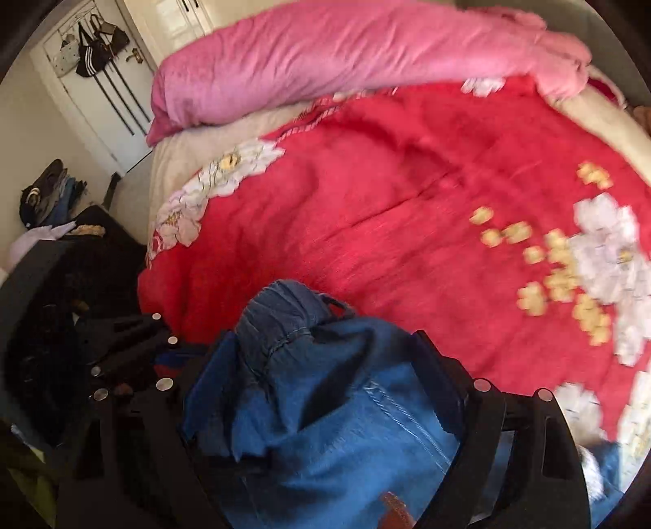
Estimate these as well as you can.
Tell which is farther away: pixel <195, 192> or pixel <198, 421>. Use a full sentence.
Answer: Between pixel <195, 192> and pixel <198, 421>, the greater distance from the camera belongs to pixel <195, 192>.
Estimate the distance that separates pixel <521, 273> and pixel <195, 192>. Use a full sentence.
Answer: The real-world distance between pixel <521, 273> and pixel <195, 192> is approximately 12.5 inches.
Estimate the distance from the camera to pixel <333, 468>. Tell me briefly.
Answer: The image puts pixel <333, 468> at a depth of 3.2 inches.
Given pixel <521, 273> and pixel <178, 307>, return the one closer to the camera. Use a full sentence.
Answer: Of pixel <521, 273> and pixel <178, 307>, the shallower in depth is pixel <521, 273>.
Does pixel <358, 288> lie beyond 2.7 inches of the camera? (Y/N)
Answer: Y
Range to pixel <370, 225>? Tell me briefly.
Answer: Measured from the camera, pixel <370, 225> is 7.2 inches away.
